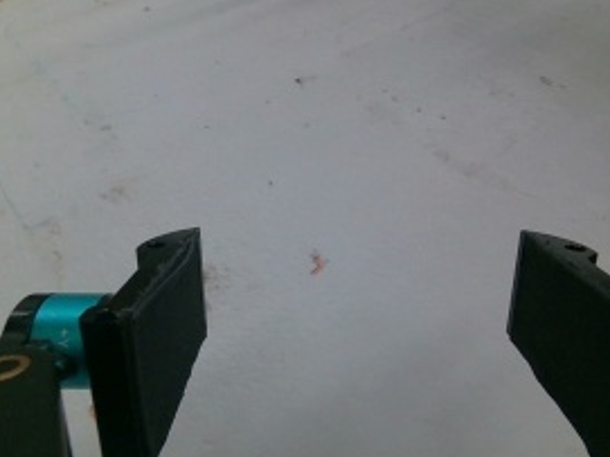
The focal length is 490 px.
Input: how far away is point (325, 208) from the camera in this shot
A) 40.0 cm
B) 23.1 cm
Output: B
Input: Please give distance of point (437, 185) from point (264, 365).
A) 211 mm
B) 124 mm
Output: B
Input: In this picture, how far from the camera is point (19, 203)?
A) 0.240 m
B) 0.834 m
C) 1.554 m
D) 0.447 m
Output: A
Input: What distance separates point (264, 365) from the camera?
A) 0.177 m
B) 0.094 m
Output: A
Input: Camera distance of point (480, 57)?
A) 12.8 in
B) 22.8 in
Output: A
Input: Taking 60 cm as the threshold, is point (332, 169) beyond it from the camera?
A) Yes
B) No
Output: B
